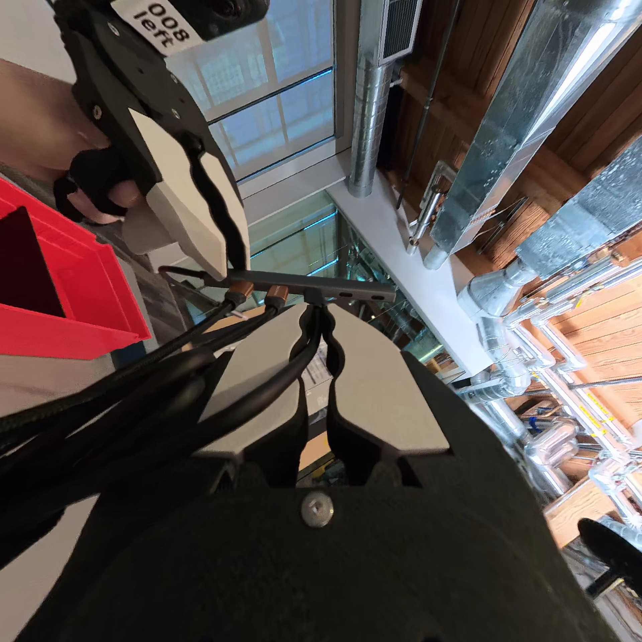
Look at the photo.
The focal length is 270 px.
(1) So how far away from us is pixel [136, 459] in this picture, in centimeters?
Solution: 6.1
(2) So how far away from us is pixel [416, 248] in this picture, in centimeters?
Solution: 310.7
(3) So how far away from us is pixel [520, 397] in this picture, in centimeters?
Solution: 375.4
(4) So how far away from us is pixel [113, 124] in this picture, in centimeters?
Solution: 12.5
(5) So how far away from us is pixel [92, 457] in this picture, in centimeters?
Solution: 6.7
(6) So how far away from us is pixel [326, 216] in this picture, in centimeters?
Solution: 477.0
